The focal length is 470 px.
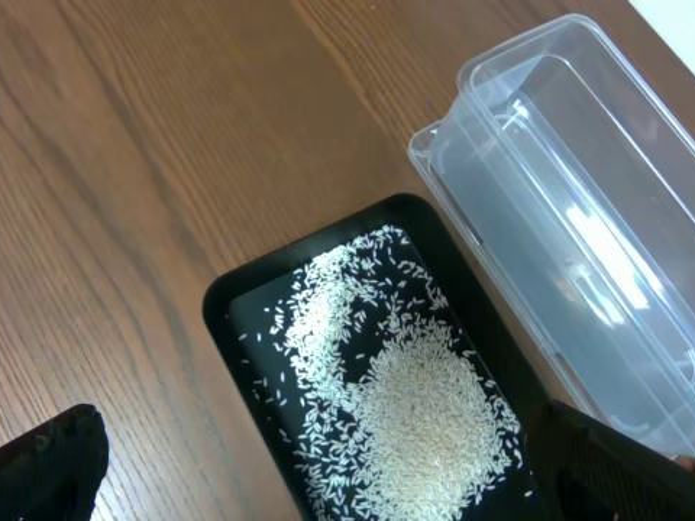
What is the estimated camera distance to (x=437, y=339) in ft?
1.211

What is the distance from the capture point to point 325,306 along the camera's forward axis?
0.356m

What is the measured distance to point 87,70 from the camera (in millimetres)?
370

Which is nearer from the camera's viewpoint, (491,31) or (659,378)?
(659,378)

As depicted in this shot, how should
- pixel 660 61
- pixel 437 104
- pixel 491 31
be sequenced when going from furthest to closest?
pixel 660 61
pixel 491 31
pixel 437 104

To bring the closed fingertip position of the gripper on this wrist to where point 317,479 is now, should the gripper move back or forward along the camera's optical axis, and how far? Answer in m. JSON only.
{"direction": "forward", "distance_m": 0.225}

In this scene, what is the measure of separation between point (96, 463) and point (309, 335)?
0.853 feet

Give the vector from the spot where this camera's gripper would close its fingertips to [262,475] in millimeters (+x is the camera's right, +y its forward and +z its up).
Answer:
(-50, 218, -112)

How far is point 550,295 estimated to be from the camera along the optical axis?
36.4cm

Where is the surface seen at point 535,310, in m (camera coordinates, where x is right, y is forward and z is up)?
(0.150, 0.388, -0.040)

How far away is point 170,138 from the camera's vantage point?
368 millimetres

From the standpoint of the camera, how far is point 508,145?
318 millimetres

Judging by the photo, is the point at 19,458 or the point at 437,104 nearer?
the point at 19,458

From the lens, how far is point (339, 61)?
1.400 ft

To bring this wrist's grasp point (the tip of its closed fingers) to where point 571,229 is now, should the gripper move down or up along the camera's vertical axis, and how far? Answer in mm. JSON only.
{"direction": "up", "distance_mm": 54}

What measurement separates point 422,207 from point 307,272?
10.1 centimetres

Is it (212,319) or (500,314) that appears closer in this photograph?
(212,319)

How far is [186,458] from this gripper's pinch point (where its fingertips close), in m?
0.253

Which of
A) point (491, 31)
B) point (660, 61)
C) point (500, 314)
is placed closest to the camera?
point (500, 314)

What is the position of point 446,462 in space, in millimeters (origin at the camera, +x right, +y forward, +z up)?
(71, 344, -146)

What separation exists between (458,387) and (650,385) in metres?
0.123

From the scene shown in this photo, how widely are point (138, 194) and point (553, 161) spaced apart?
0.361 metres

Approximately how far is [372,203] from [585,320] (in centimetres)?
18.0

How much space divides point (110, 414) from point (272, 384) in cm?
11.0

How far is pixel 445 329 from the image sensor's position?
14.68 inches

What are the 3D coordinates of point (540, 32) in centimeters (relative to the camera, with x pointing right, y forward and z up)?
(13.8, 34.7, 16.4)

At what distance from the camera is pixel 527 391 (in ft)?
1.150
